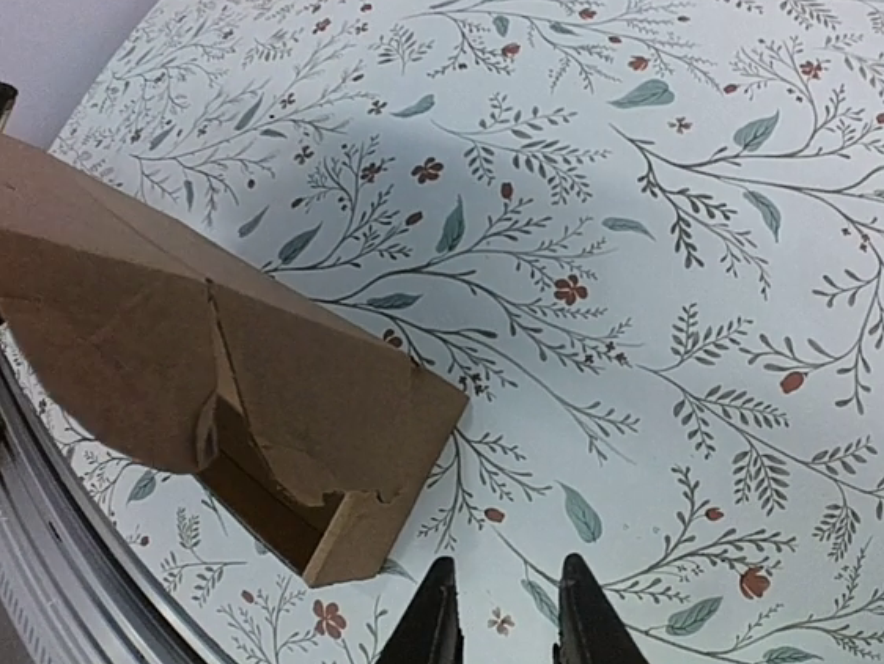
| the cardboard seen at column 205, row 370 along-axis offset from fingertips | 1.3 cm. |
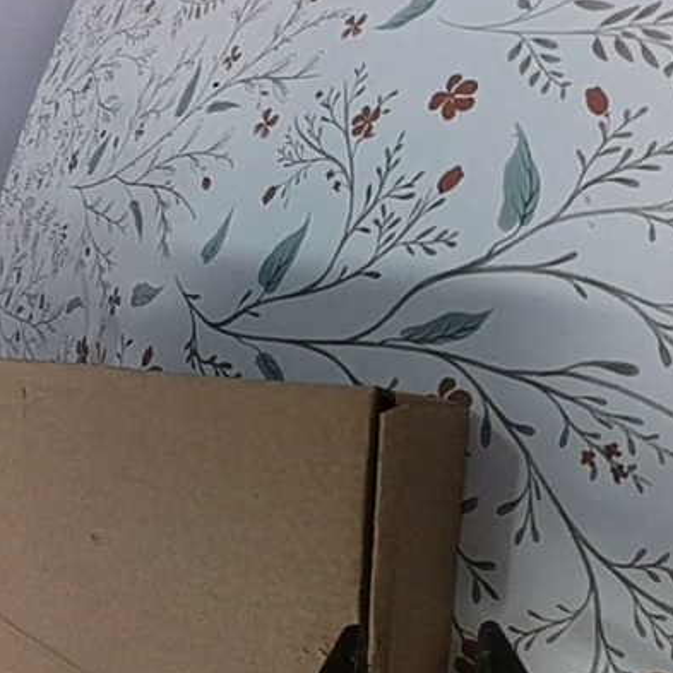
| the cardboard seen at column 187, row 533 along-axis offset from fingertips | 2.9 cm. |
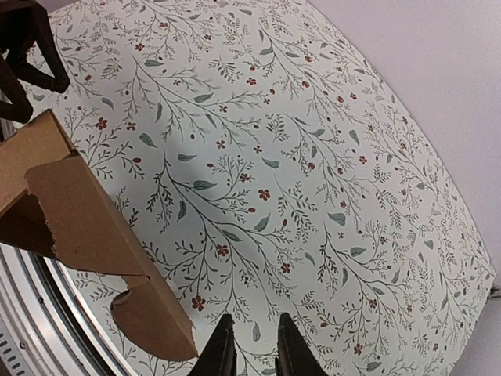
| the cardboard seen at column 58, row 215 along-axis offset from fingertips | 2.6 cm. |
